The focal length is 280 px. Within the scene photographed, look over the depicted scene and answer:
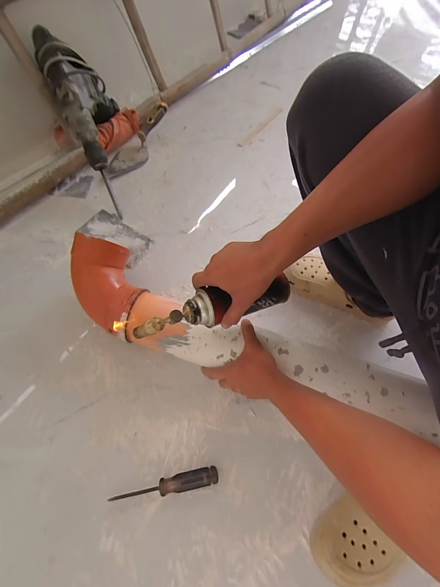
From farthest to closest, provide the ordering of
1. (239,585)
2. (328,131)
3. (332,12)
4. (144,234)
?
(332,12), (144,234), (239,585), (328,131)

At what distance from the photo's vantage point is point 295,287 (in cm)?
66.4

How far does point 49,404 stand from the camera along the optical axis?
551mm

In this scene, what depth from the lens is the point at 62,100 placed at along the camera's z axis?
28.29 inches

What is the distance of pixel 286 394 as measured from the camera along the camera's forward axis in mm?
390

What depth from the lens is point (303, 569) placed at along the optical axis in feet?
1.48

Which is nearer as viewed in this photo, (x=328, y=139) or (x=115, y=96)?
(x=328, y=139)

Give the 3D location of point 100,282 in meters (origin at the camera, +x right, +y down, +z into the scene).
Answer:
(-0.235, -0.022, 0.549)

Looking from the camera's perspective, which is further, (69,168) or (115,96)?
(115,96)

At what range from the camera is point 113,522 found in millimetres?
474

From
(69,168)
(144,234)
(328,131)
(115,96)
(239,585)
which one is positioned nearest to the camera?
(328,131)

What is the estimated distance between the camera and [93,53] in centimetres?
92.7

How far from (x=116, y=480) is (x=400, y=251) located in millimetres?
600

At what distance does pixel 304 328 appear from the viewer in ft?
2.09

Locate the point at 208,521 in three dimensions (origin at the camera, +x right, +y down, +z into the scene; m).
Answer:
(-0.020, 0.386, 0.472)

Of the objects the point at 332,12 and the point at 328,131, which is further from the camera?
the point at 332,12

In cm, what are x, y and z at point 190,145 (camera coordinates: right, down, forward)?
(-10.5, -52.0, 97.9)

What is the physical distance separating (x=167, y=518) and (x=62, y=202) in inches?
32.03

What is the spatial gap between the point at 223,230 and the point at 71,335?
0.45 m

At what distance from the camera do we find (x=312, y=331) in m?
0.64

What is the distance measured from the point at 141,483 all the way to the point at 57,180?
82.6 centimetres

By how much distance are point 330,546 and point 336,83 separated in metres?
0.65

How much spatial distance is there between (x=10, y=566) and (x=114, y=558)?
0.16 metres
